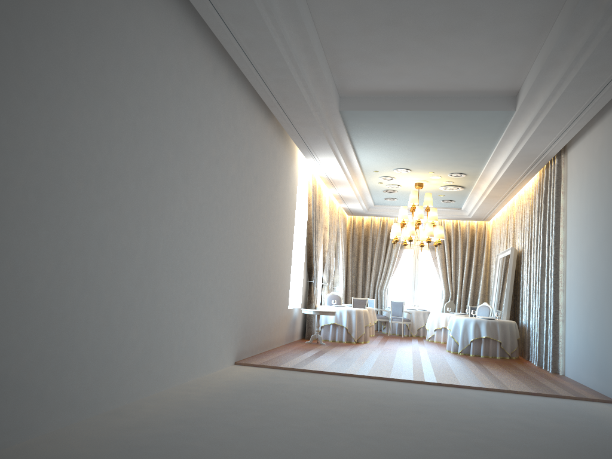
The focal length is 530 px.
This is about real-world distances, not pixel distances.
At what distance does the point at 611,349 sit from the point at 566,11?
458cm

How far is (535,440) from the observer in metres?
4.82

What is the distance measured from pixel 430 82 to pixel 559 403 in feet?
16.3

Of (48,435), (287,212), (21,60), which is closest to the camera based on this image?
(21,60)

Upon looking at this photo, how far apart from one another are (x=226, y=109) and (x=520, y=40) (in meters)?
3.96

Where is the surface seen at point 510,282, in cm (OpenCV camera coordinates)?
(501, 131, 1297)

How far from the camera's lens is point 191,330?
6.49 meters

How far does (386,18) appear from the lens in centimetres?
654

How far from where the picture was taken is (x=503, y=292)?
1381cm

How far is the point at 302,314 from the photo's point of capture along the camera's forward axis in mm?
13190

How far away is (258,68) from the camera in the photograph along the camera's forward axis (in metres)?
7.06

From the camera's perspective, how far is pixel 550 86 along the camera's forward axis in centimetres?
732

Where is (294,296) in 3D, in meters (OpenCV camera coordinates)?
(-0.27, 1.65, 13.00)

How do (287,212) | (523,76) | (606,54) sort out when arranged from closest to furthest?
(606,54)
(523,76)
(287,212)

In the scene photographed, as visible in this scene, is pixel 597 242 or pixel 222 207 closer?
pixel 222 207

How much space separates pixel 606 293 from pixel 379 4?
17.0 ft

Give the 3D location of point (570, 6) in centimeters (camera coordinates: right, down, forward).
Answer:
(284, -239, 570)

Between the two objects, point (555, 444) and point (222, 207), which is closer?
point (555, 444)

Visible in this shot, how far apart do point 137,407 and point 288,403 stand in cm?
156

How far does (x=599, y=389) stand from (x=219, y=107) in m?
6.78

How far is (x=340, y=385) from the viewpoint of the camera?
7013mm

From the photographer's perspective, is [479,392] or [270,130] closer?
[479,392]

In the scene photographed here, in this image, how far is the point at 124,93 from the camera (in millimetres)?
4773
